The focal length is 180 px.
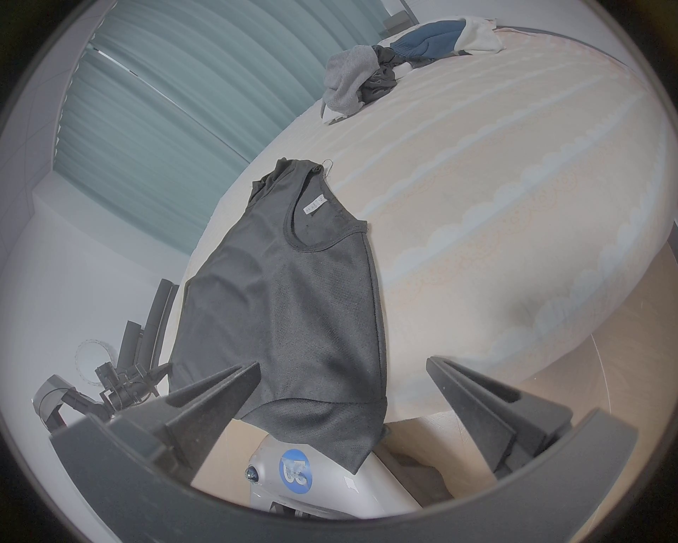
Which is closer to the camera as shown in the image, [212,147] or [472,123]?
[472,123]

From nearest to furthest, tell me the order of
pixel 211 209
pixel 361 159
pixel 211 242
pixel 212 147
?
pixel 361 159
pixel 211 242
pixel 212 147
pixel 211 209

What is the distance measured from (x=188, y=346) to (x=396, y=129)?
566mm

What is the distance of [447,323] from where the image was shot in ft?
0.30

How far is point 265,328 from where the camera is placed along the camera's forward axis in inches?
6.89

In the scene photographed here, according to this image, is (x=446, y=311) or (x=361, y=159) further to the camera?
(x=361, y=159)

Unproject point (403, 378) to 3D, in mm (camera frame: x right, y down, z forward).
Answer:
(39, 64, 98)

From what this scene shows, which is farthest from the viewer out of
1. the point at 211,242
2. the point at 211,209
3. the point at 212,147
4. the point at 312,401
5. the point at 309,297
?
the point at 211,209

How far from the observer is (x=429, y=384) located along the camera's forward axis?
9.0 centimetres

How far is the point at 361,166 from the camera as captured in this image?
0.703 feet

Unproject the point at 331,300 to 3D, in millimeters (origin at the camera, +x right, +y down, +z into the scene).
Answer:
(-5, 22, 139)

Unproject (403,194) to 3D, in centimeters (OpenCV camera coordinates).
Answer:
(5.9, -7.0, 15.3)

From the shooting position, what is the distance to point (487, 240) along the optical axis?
9.4cm

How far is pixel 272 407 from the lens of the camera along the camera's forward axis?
0.13 metres

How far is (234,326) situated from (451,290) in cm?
25.2

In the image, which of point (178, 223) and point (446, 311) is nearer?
point (446, 311)

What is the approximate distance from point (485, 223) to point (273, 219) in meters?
0.28

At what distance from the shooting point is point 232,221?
0.52 m

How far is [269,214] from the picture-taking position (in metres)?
0.31

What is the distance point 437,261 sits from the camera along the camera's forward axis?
11.0cm

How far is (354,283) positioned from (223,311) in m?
0.25

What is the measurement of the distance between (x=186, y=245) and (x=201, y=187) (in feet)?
3.22

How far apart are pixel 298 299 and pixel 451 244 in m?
0.13
